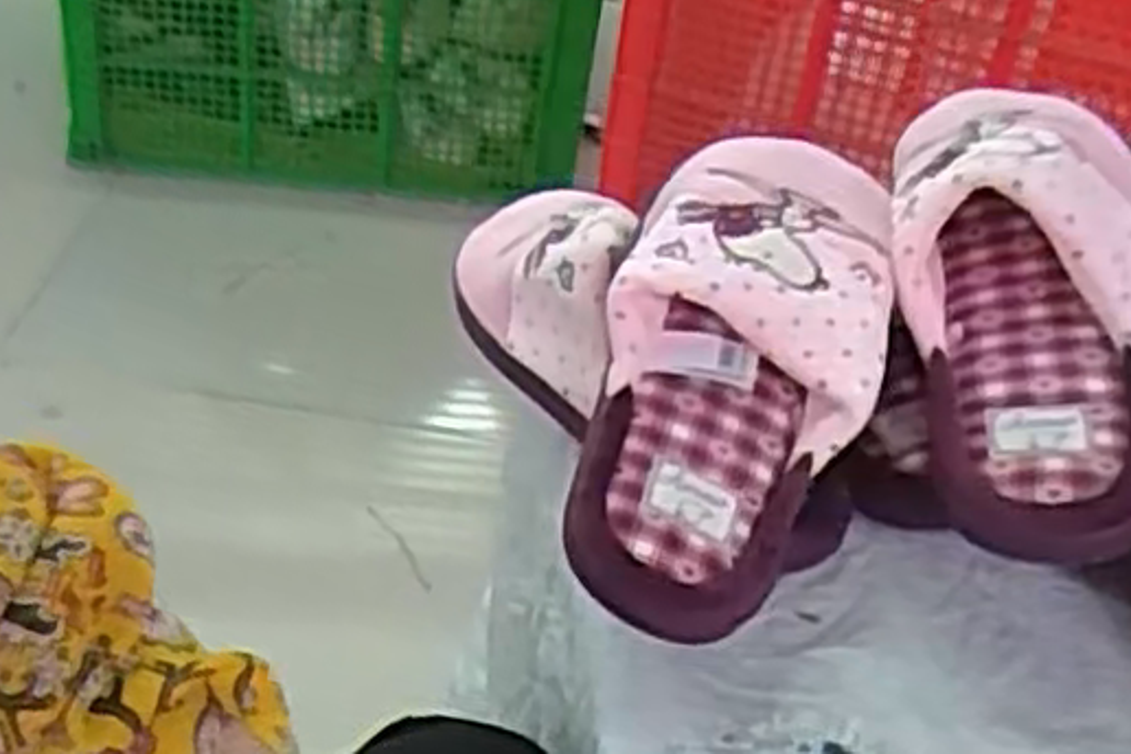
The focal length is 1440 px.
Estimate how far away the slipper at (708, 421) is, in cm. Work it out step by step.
Edges: (784, 138), (683, 644)
Physical span across the line of sight ~ 19.6 cm
Span in the image = sqrt((784 - 683)**2 + (644 - 138)**2) = 516 px
Distance = focal length * physical span / span in the image = 1440 * 19.6 / 516 = 54.7 cm
